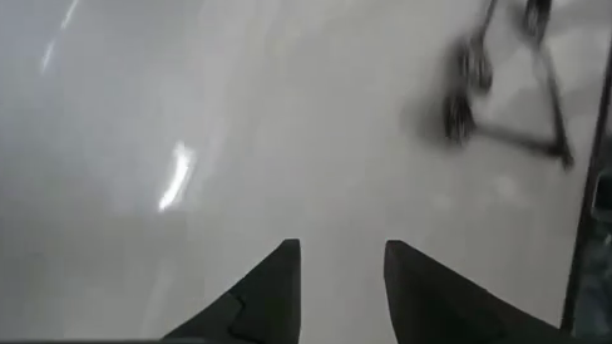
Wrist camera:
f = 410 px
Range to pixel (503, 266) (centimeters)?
31.9 cm.
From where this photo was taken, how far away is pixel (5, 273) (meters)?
0.162 m.
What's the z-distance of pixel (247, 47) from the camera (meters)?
0.217 m.
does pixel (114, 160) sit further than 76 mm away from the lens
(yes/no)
Yes.
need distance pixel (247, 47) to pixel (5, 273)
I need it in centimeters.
15.1 cm.
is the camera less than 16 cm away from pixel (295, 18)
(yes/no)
No.
